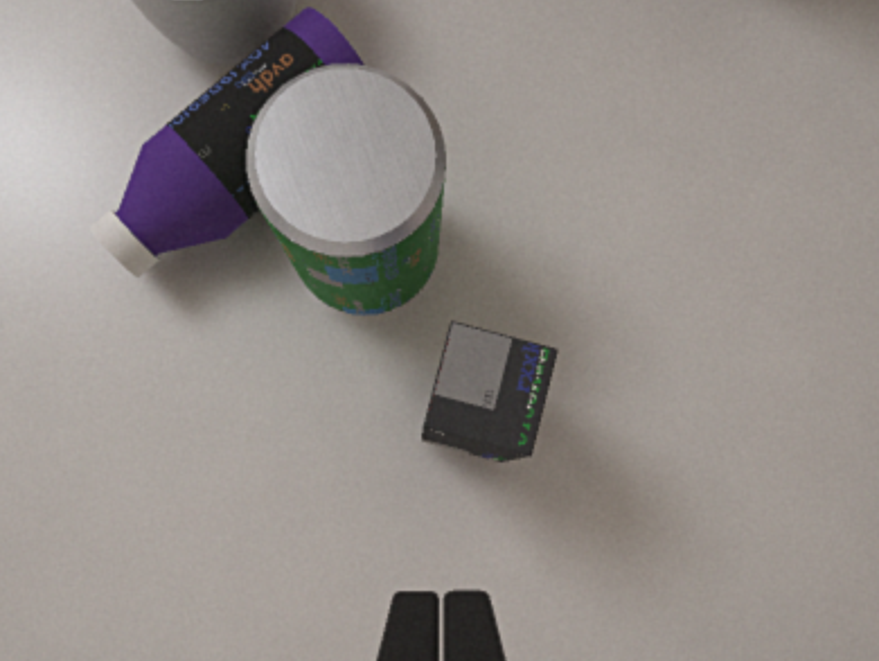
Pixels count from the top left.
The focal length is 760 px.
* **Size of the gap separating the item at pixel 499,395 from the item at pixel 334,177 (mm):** 34
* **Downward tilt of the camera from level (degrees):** 79
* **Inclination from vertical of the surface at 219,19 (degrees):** 3
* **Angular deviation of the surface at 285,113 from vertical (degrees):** 89
